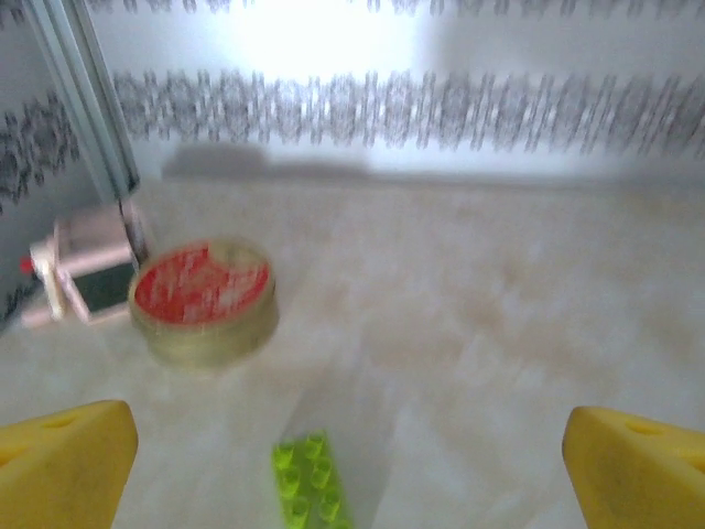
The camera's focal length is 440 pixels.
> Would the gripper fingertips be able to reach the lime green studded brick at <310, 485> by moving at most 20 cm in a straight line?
yes
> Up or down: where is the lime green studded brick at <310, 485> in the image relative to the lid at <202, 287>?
down
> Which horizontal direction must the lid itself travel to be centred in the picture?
right
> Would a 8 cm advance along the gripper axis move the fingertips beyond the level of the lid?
no
